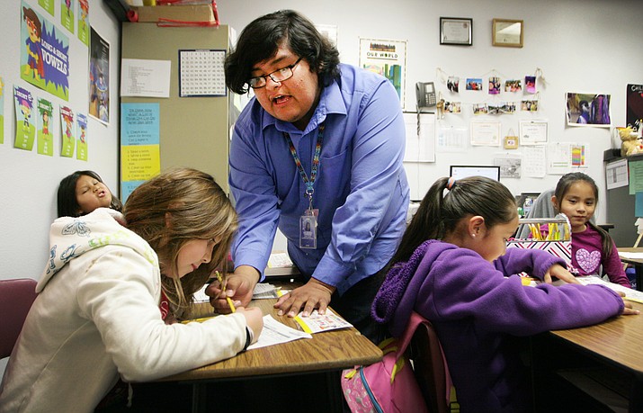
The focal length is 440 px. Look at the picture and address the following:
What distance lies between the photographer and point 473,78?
4.08 m

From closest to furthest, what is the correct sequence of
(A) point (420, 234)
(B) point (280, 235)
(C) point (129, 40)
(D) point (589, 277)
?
(A) point (420, 234) → (D) point (589, 277) → (C) point (129, 40) → (B) point (280, 235)

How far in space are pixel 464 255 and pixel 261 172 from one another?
74cm

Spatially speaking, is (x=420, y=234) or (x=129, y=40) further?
(x=129, y=40)

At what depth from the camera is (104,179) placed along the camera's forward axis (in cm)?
215

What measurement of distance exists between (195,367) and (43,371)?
1.02 ft

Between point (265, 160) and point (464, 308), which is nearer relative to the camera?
point (464, 308)

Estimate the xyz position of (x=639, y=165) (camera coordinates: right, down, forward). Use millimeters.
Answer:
(2775, -361, 3840)

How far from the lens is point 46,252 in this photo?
62.9 inches

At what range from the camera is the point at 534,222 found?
191 centimetres

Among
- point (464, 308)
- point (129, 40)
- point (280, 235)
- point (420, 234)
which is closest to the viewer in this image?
point (464, 308)

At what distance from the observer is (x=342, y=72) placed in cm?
146

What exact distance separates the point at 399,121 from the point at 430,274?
1.81 ft

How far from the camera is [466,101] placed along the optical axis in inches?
161

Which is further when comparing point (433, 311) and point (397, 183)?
point (397, 183)

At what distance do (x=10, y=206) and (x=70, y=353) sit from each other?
741 millimetres

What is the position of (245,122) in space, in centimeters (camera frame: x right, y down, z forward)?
(-26, -28, 149)

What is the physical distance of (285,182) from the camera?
1501 millimetres

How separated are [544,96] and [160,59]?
11.5ft

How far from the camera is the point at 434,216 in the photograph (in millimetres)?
1334

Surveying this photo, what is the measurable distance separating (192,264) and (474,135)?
356 cm

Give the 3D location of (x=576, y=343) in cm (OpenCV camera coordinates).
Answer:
(53, 29, 92)

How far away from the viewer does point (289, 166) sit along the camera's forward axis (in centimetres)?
147
